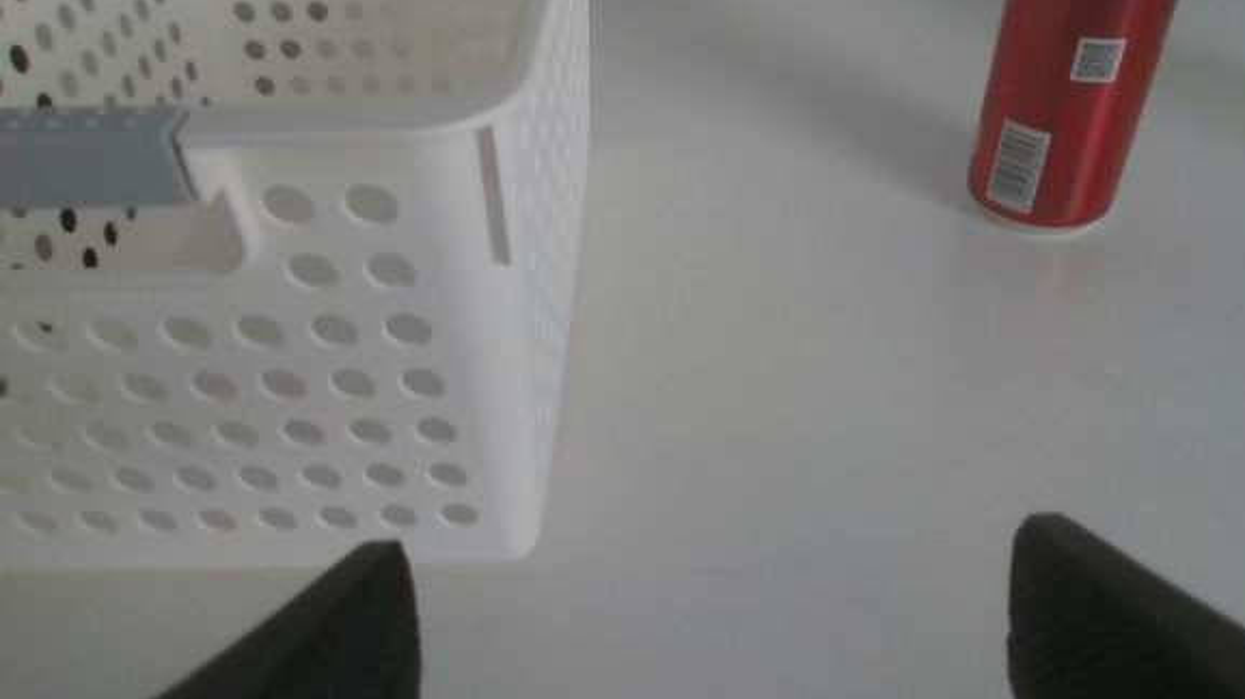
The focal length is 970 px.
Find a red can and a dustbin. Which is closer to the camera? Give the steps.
Red can: pixel (1071, 89), depth ≈ 33.0 cm
Dustbin: pixel (283, 262), depth ≈ 20.3 cm
Depths: 20.3 < 33.0
Closer to the camera: dustbin
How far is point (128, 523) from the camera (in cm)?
25.5
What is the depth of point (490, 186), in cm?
19.5
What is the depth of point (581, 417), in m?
0.304
